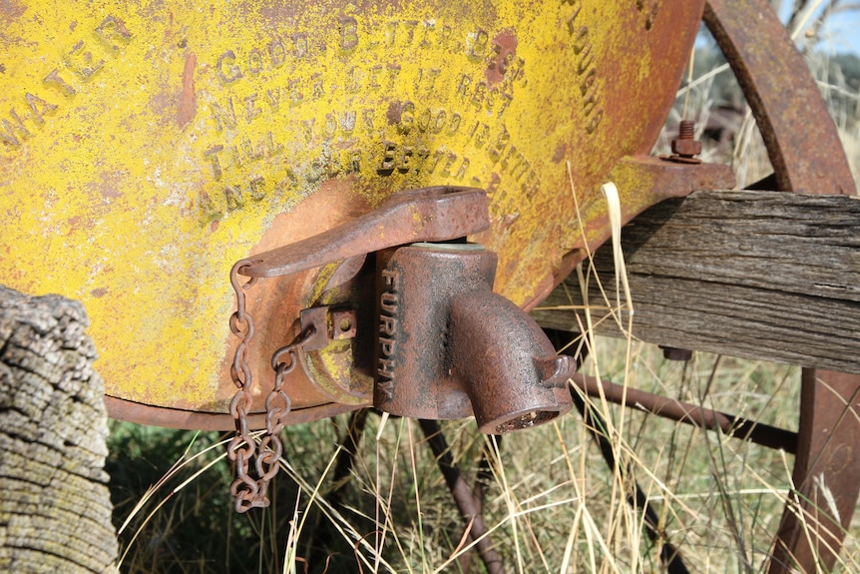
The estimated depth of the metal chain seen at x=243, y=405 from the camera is 117 cm.
